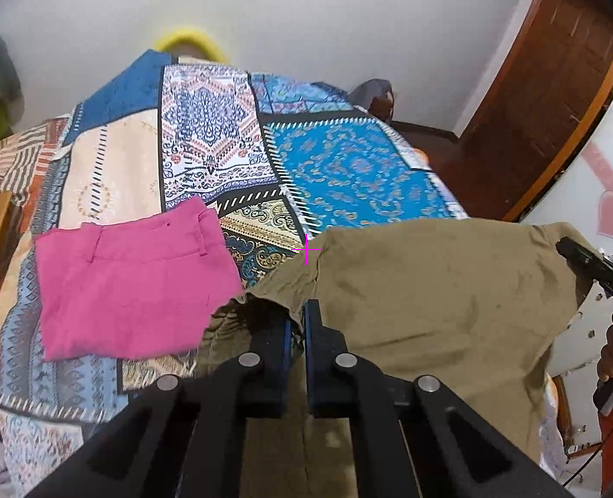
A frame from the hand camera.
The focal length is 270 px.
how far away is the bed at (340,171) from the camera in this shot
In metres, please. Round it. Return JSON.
{"value_m": 0.38}
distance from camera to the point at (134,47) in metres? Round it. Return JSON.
{"value_m": 0.70}
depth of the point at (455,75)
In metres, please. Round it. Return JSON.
{"value_m": 1.39}
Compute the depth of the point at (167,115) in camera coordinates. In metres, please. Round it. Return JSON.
{"value_m": 0.34}
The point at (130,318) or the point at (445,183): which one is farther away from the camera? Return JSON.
{"value": "point at (445,183)"}
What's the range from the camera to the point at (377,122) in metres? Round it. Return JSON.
{"value_m": 0.47}
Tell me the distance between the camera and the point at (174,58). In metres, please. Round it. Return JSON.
{"value_m": 0.39}
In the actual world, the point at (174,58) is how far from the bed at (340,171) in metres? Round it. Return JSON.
{"value_m": 0.43}
